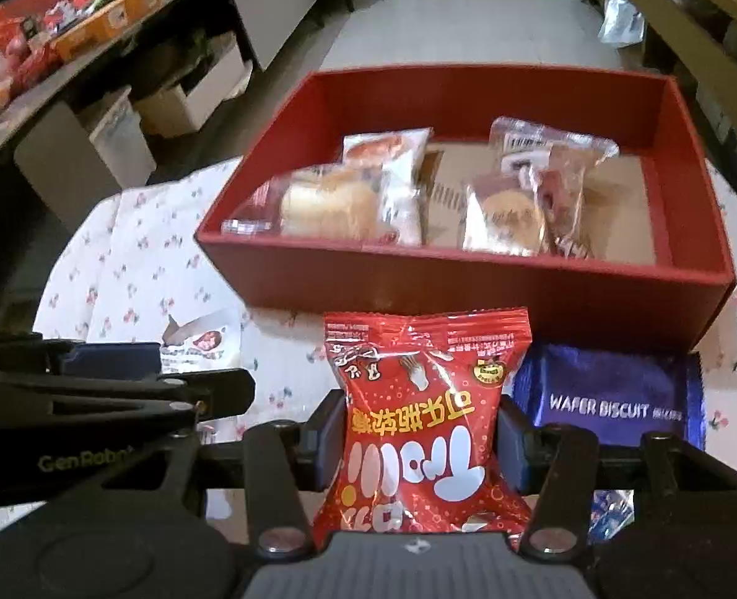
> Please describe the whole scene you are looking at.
Your black gripper is around a red Trolli packet, above a surface covered with a white cloth with a small red floral print. Behind it is an open red box holding a few wrapped snacks, and a dark blue or purple wafer biscuit packet lies to the right. In the background there is a grey floor, with shelves or tables and assorted items along the sides.
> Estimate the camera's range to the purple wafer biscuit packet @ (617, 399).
The purple wafer biscuit packet @ (617, 399) lies at roughly 19.8 cm from the camera.
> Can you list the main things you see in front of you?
Open box, wrapped snacks, patterned cloth, gripper
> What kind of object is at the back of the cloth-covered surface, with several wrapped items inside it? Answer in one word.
Box
